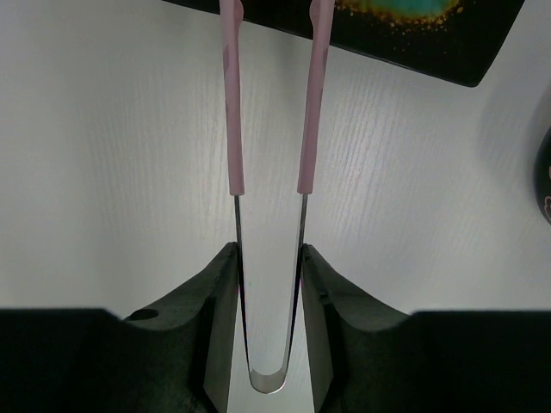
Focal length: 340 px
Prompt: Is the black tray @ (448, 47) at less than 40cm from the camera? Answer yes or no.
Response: yes

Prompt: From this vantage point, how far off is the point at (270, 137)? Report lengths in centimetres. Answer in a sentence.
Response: Relative to the camera, the point at (270, 137) sits at a depth of 22.4cm.

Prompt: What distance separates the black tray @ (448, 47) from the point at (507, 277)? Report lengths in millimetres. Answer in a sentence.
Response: The distance from the black tray @ (448, 47) to the point at (507, 277) is 186mm.

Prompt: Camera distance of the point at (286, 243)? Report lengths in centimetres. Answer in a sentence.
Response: The distance from the camera to the point at (286, 243) is 26.0cm.

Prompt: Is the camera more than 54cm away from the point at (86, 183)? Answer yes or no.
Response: no

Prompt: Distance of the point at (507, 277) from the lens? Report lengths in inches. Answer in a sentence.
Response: The point at (507, 277) sits 10.2in from the camera.

